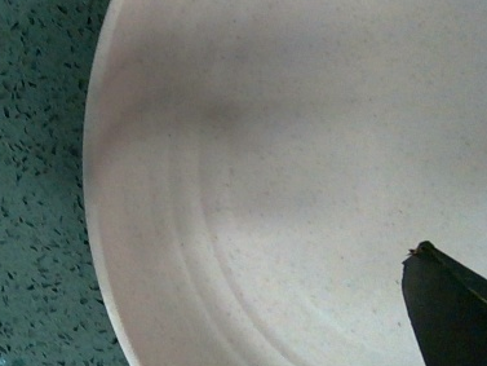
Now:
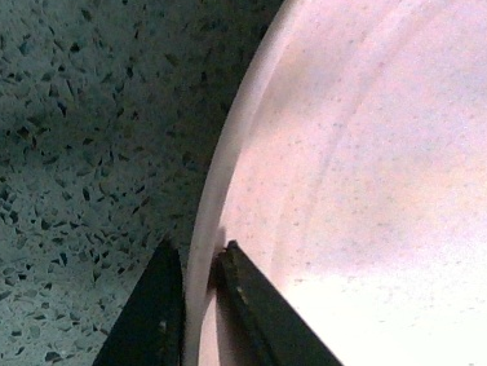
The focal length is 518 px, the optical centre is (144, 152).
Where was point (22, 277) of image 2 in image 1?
out of view
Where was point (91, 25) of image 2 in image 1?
out of view
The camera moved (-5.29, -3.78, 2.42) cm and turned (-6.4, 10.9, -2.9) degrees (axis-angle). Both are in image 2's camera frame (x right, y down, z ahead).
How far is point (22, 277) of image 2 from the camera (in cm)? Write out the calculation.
Same point in image 1: out of view, so can't triangulate
Depth: about 11.0 cm
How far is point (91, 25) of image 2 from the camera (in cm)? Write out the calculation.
Same point in image 1: out of view, so can't triangulate
Depth: about 10.4 cm
